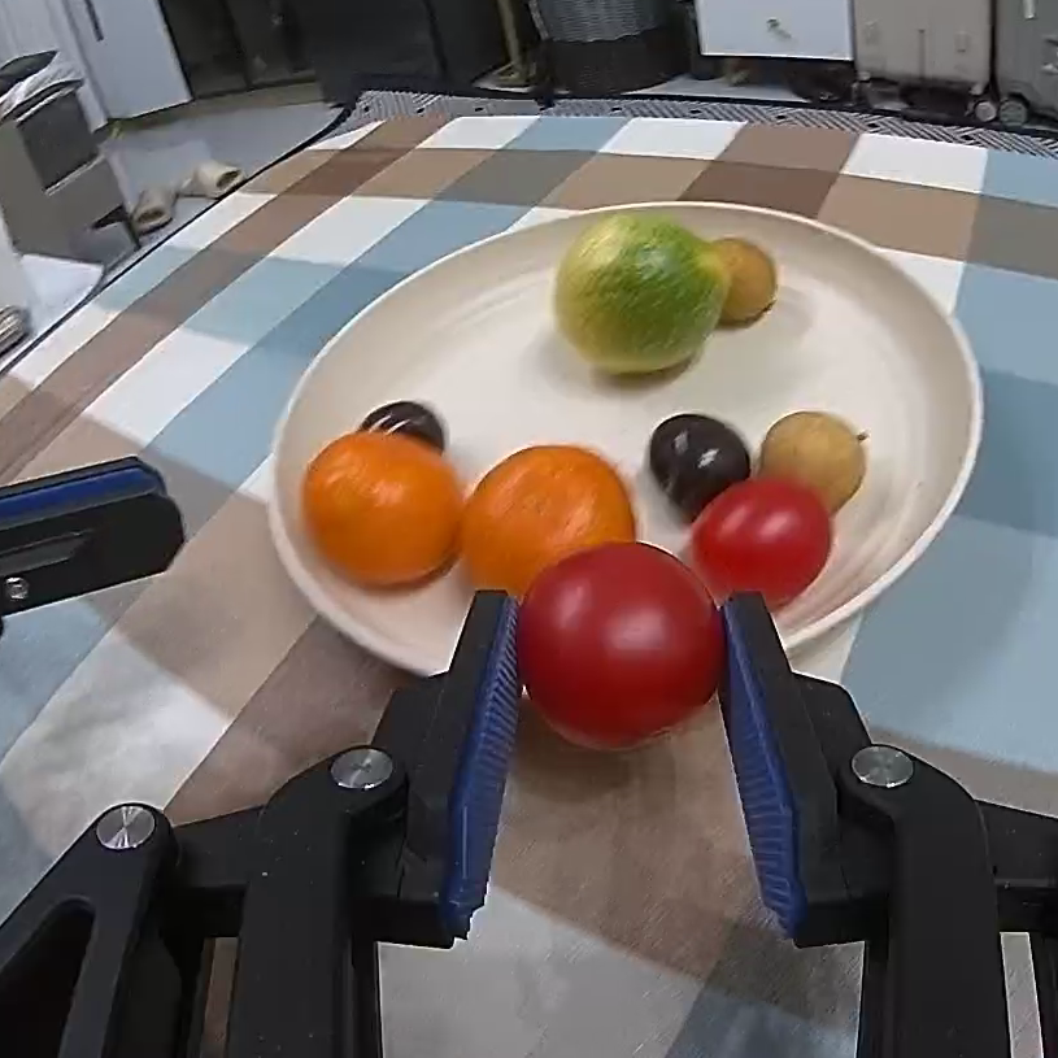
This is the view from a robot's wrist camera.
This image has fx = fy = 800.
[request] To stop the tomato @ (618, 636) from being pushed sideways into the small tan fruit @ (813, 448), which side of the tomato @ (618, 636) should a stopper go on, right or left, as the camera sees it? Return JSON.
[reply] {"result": "right"}
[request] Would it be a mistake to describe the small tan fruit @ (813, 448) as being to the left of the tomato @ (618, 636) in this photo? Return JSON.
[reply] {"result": "yes"}
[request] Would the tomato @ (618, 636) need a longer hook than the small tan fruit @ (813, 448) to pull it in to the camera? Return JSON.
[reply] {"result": "no"}
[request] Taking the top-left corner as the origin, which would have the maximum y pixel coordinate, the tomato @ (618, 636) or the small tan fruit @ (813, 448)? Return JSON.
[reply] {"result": "the tomato"}
